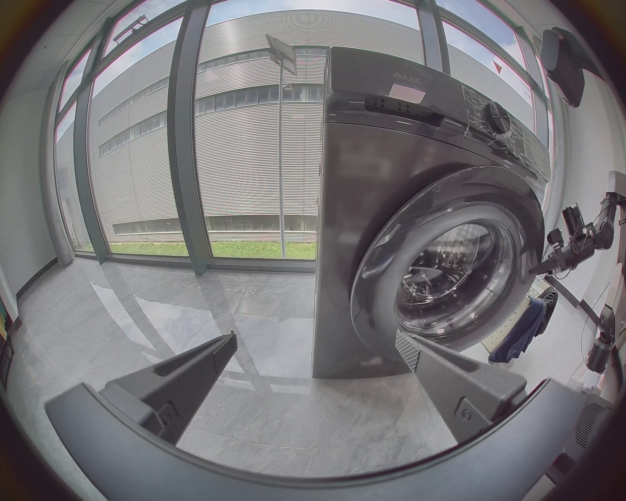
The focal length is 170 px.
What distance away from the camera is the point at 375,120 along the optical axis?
0.182 metres

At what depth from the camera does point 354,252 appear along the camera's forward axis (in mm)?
276

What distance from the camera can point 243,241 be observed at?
1119 millimetres

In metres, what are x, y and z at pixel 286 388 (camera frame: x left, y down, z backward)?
(0.089, 0.479, -0.485)

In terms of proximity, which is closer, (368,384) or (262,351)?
(368,384)

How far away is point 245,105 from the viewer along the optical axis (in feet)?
2.385

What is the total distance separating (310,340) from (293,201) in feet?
2.473

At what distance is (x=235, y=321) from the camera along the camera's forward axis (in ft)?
2.432

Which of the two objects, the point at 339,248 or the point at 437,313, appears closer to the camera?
the point at 339,248

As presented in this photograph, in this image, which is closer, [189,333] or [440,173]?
[440,173]

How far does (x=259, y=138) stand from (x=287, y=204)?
1.379ft

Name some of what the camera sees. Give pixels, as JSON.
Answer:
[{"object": "blue garment", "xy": [522, 329]}]

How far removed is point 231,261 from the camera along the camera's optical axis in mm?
1142

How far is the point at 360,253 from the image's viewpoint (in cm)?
27.6

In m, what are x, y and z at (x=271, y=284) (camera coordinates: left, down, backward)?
(0.250, 0.208, -1.010)

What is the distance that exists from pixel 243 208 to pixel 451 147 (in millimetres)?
1052

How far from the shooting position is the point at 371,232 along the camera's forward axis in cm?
26.0

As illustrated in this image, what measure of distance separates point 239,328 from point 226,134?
104.7 centimetres
